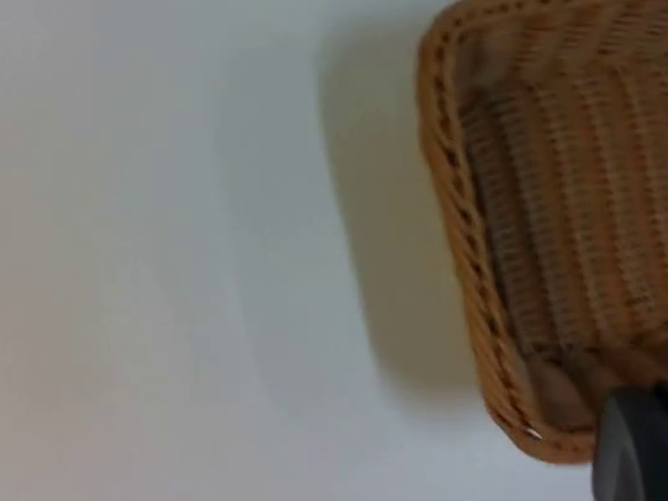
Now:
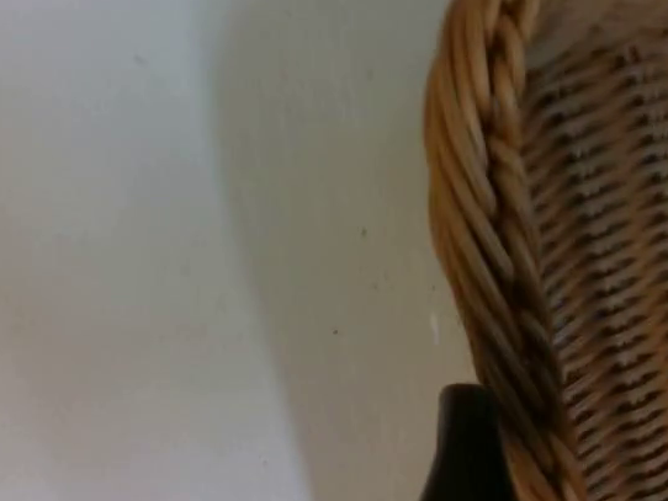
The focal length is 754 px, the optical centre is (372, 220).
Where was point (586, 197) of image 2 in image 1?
[514, 156]
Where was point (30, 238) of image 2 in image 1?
[248, 156]
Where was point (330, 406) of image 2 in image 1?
[383, 257]
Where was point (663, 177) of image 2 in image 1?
[560, 149]
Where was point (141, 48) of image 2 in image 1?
[303, 75]
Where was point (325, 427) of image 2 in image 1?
[380, 267]
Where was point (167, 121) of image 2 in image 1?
[312, 108]
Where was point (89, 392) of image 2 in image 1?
[267, 233]
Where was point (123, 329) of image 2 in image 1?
[285, 204]
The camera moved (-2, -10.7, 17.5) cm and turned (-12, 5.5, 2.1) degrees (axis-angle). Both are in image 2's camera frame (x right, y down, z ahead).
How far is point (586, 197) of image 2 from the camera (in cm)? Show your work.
Same point in image 1: (514, 156)
Lens distortion: small
Corrected for the turn = (514, 156) rotated by (12, -5.5, -2.1) degrees = (439, -11)
Shift in y = -11 - 197 = -208 px
Pixels from centre = -11 - 220 = -231 px
Depth = (focal length * move down - pixels from centre * move ahead) / shift = (754 * (-10.7) - (-231) * 17.5) / (-208) = (-8067.8 - (-4042.5)) / (-208) = -4025.3 / (-208) = 19.4 cm
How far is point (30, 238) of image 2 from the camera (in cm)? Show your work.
Same point in image 1: (248, 156)
Lens distortion: small
Corrected for the turn = (248, 156) rotated by (12, -5.5, -2.1) degrees = (160, -5)
Shift in y = -5 - 238 = -243 px
Pixels from centre = -5 - 220 = -225 px
Depth = (focal length * move down - pixels from centre * move ahead) / shift = (754 * (-10.7) - (-225) * 17.5) / (-243) = (-8067.8 - (-3937.5)) / (-243) = -4130.3 / (-243) = 17.0 cm
